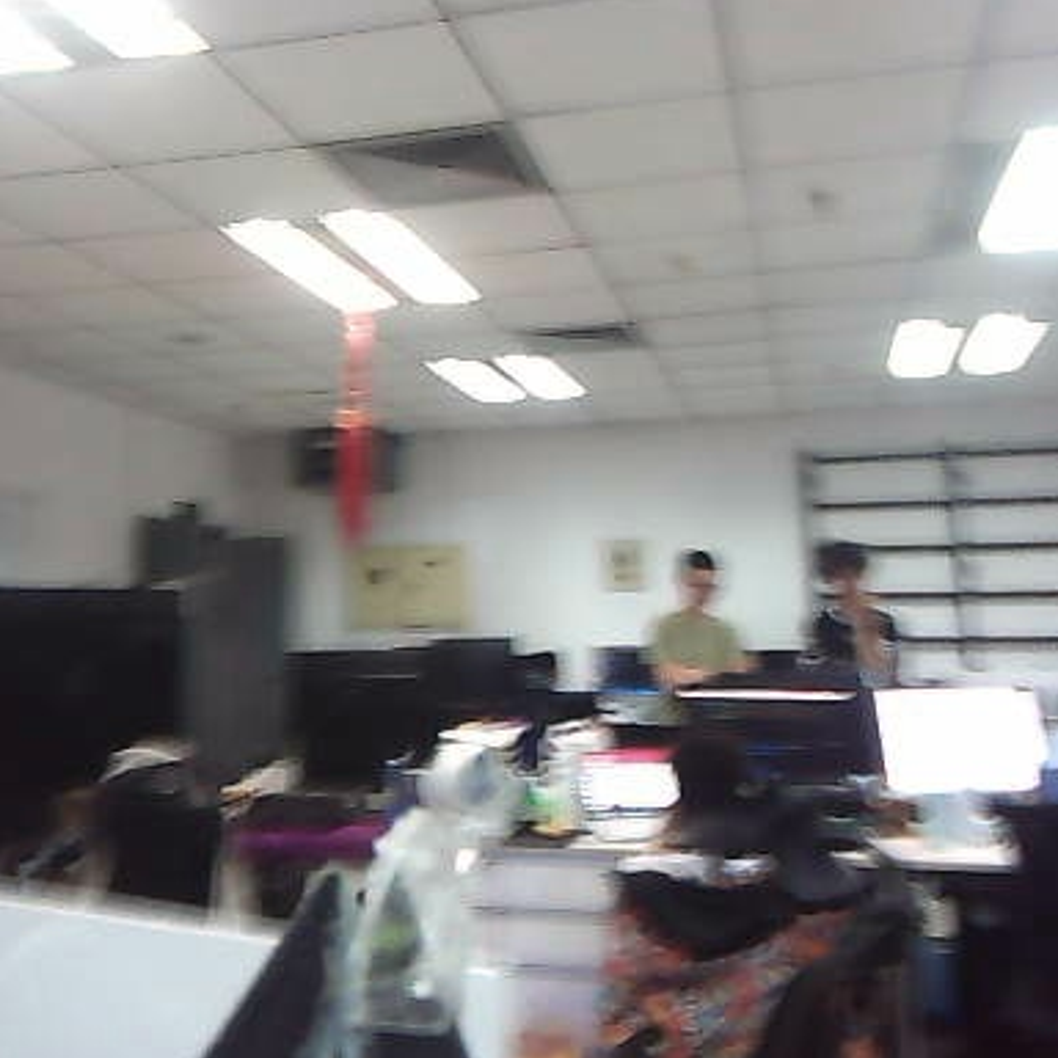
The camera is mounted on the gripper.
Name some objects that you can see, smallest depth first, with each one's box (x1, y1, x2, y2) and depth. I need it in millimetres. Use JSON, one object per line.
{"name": "white computer monitor", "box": [873, 686, 1047, 796], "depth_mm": 3991}
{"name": "black computer monitor", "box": [678, 675, 882, 782], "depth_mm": 4183}
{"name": "fluorescent ceiling light", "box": [322, 209, 479, 306], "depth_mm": 4334}
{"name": "fluorescent ceiling light", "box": [223, 218, 397, 314], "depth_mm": 4414}
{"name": "small picture frame", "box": [601, 540, 645, 592], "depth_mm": 7365}
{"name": "beige electrical panel", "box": [350, 546, 471, 631], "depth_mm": 7658}

